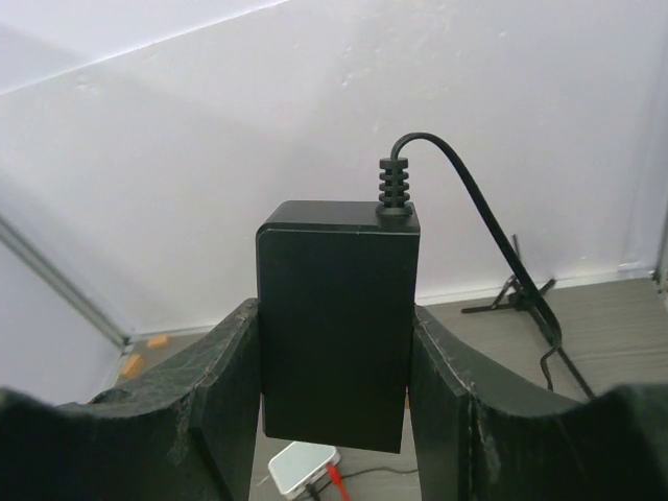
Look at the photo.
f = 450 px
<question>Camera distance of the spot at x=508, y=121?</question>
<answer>63.9 centimeters</answer>
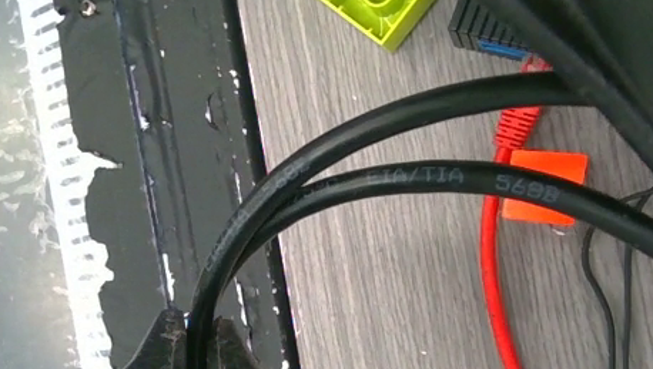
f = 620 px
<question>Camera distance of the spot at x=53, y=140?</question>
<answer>33.3 centimeters</answer>
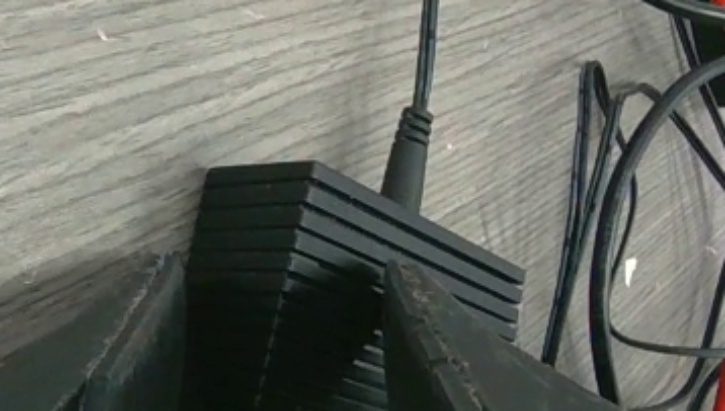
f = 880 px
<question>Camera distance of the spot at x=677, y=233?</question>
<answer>30.7 centimeters</answer>
